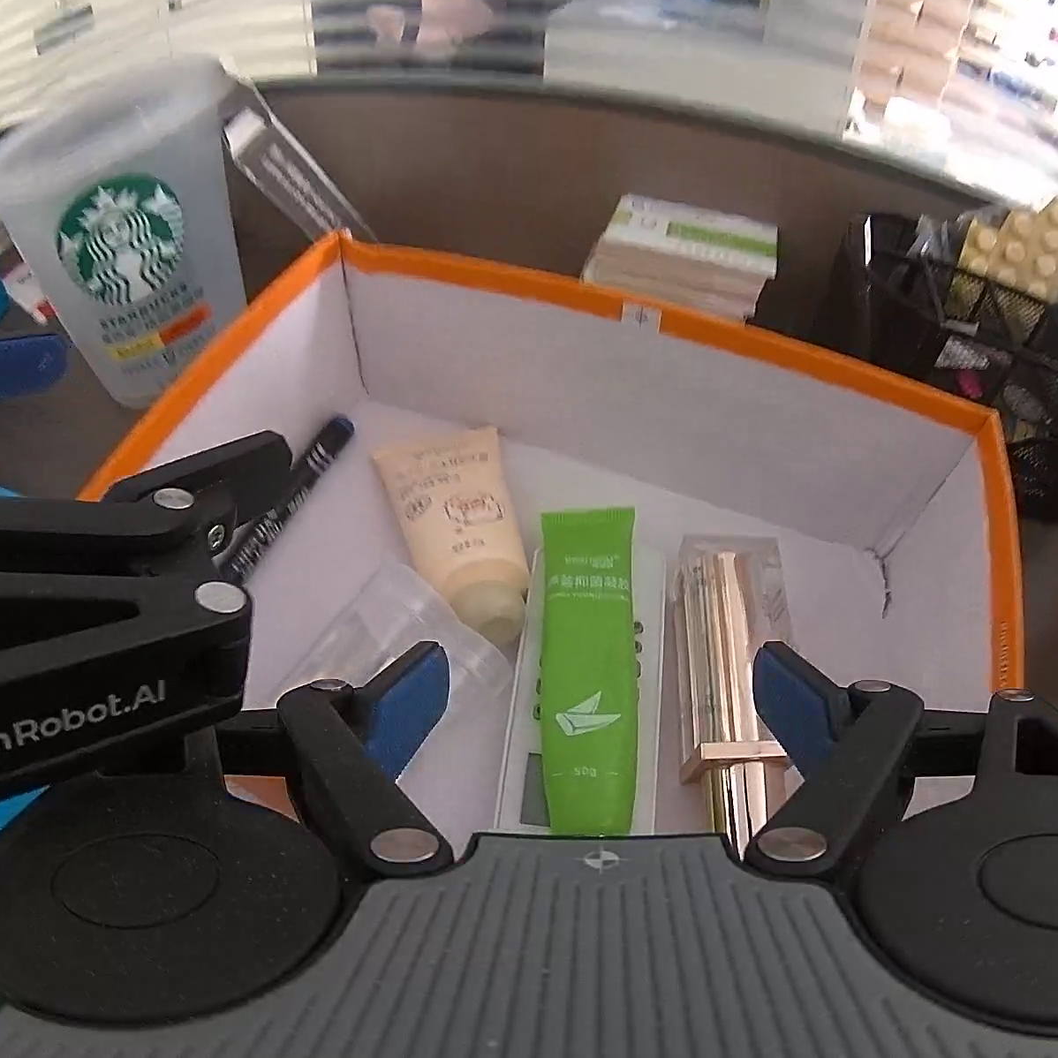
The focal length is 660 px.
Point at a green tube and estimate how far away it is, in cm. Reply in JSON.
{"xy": [591, 653], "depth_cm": 23.1}
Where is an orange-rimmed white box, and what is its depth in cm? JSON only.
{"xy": [999, 528], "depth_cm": 19.4}
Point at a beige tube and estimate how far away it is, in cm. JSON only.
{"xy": [458, 519], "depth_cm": 25.8}
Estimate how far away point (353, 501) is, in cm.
29.8
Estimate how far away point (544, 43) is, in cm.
30.7
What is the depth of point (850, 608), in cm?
28.3
